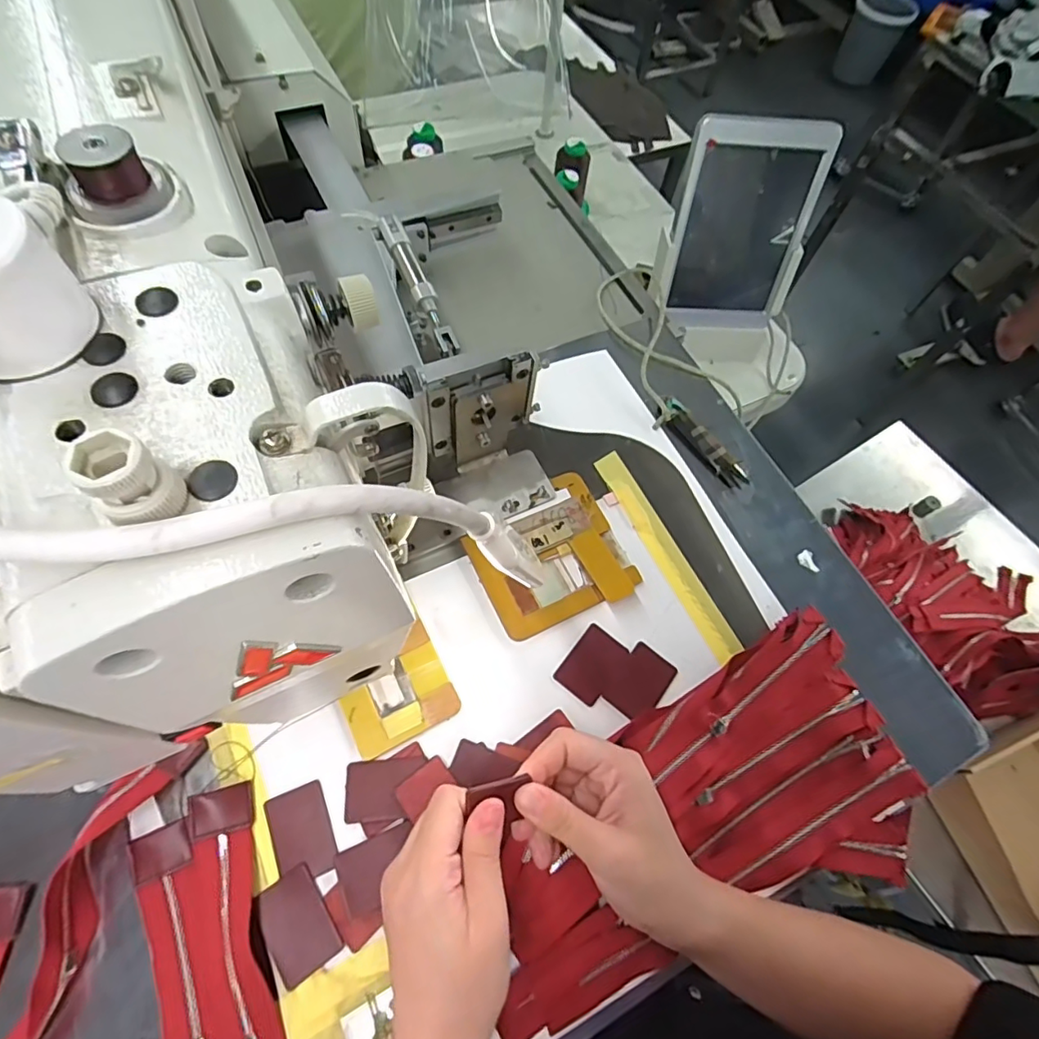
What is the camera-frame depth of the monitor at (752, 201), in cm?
61.5
